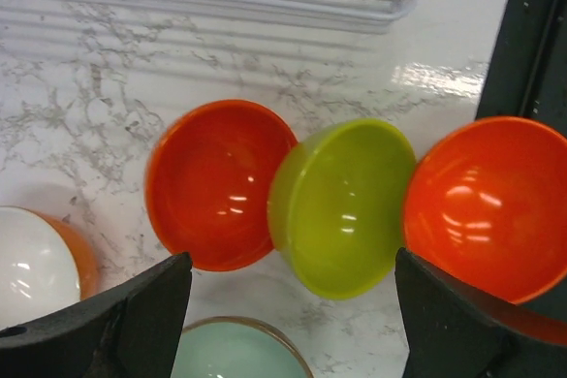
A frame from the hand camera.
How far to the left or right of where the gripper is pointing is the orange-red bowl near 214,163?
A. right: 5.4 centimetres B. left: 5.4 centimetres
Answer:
B. left: 5.4 centimetres
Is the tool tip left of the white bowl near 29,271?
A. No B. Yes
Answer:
A. No
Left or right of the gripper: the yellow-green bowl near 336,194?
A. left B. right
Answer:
B. right
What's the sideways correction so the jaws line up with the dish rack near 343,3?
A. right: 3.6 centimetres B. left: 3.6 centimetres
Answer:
A. right: 3.6 centimetres
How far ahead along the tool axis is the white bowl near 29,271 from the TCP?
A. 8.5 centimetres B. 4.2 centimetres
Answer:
A. 8.5 centimetres
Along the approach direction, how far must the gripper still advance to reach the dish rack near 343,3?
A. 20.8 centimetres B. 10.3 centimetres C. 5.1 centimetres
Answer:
A. 20.8 centimetres
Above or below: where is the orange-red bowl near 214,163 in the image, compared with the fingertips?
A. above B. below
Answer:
A. above
